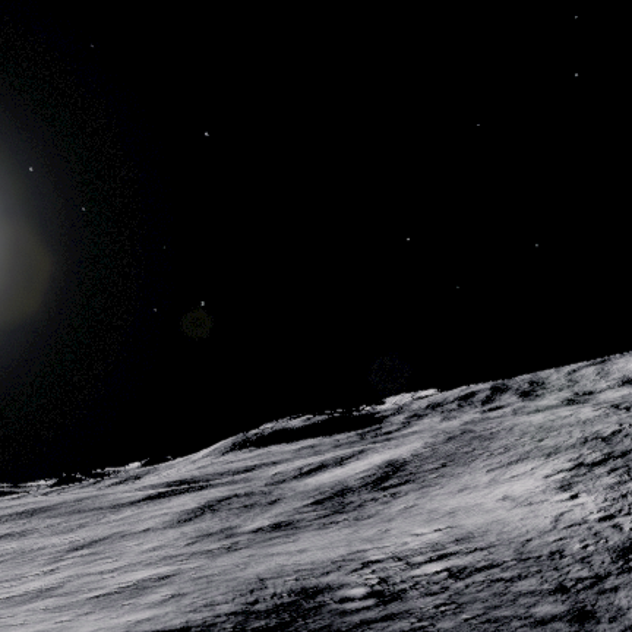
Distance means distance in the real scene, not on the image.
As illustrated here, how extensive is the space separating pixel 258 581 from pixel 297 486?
33.4m

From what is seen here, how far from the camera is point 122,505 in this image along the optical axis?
197 ft

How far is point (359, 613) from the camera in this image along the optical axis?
14857mm

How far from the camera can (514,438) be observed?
171 feet

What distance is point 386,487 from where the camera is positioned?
41.0 meters

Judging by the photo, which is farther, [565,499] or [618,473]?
[618,473]

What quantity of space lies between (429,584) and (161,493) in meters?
58.5

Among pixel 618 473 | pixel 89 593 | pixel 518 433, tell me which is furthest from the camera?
pixel 518 433

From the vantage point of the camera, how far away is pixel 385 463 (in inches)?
2110

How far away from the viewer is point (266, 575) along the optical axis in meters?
19.9

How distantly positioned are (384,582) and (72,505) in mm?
65136

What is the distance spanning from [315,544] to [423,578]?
873 centimetres

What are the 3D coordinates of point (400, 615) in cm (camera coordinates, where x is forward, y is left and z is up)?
(1448, -261, -963)

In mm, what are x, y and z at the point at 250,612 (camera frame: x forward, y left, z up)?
(15758, 2359, -10650)

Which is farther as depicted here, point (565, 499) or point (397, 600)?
point (565, 499)

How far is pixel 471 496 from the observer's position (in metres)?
32.1

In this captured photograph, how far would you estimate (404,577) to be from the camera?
1788 centimetres

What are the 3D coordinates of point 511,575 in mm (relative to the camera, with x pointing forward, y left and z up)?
(16837, -6943, -9506)

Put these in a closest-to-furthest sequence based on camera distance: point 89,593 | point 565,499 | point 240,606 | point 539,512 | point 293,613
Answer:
point 293,613 → point 240,606 → point 89,593 → point 539,512 → point 565,499

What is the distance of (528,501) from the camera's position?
27.8 meters

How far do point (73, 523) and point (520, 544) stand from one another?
4911 centimetres

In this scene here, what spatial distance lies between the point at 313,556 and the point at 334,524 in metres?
7.97
